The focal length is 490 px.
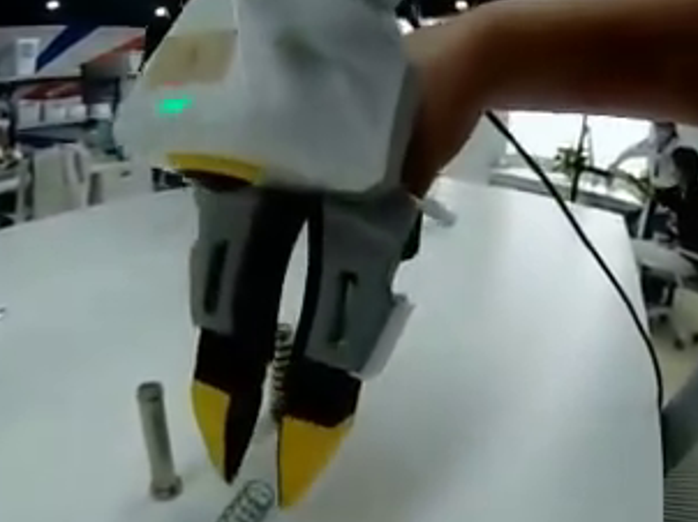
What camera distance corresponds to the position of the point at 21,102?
12.695 ft

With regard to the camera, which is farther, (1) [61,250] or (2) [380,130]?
(1) [61,250]

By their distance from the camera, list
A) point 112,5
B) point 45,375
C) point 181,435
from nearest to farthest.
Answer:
point 181,435 < point 45,375 < point 112,5

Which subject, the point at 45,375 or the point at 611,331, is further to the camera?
the point at 611,331

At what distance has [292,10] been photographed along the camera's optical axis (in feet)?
0.307

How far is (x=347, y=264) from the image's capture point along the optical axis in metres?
0.166

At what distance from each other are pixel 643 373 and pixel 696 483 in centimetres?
13.8

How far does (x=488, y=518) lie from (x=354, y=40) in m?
0.206

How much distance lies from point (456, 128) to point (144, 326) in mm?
326

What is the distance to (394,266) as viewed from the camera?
0.162 meters

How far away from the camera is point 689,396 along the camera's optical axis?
0.972ft

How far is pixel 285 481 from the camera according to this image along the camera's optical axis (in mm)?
176

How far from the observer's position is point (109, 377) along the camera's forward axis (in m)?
0.308

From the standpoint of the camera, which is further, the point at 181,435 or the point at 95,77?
the point at 95,77

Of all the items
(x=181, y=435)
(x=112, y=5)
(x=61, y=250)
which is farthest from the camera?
(x=112, y=5)

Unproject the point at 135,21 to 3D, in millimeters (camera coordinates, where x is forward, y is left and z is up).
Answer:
(4357, 2115, 2638)

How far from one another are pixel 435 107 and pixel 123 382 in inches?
10.46

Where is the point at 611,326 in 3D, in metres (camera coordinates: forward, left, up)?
(0.472, -0.284, -0.057)

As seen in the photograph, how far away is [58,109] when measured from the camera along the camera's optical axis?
4.113 meters

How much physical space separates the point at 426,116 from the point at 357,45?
0.233ft

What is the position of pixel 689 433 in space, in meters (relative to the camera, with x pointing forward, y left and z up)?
(0.279, -0.254, -0.108)

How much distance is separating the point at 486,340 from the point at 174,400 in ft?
0.857

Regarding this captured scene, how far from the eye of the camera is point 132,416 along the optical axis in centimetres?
26.3
